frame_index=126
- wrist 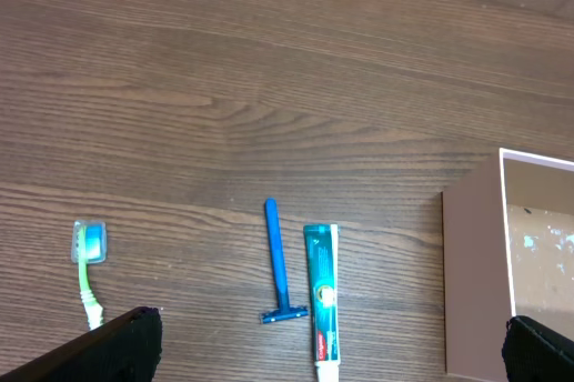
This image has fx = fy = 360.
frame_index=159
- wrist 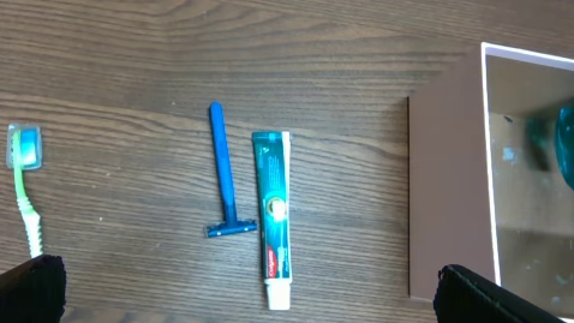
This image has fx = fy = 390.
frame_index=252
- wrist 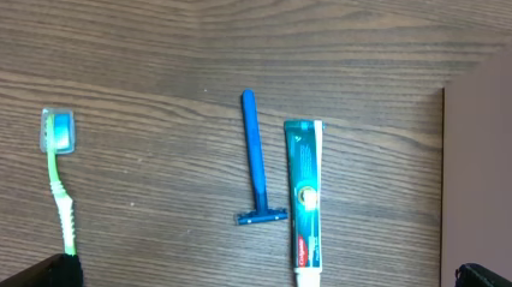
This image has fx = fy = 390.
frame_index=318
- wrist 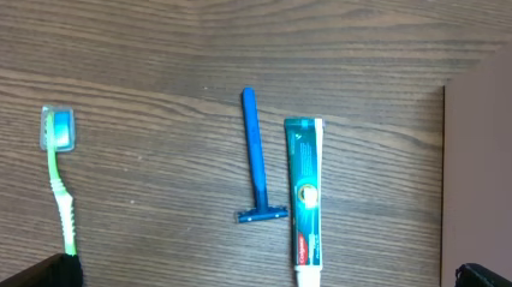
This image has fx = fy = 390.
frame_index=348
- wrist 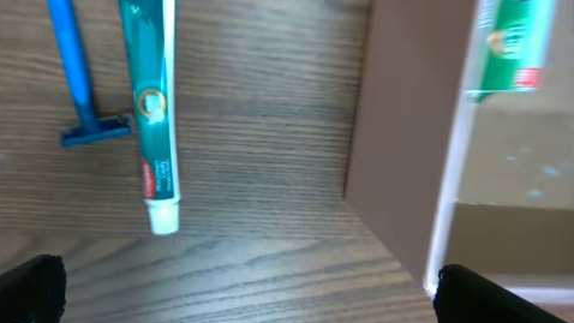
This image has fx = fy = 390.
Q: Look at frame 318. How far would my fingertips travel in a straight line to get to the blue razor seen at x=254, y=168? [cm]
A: 22.3 centimeters
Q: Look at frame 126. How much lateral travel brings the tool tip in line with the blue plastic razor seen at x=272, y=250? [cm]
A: left 5.3 centimeters
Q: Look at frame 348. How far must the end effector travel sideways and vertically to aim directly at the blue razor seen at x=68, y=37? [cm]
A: left 9.5 centimeters and up 3.1 centimeters
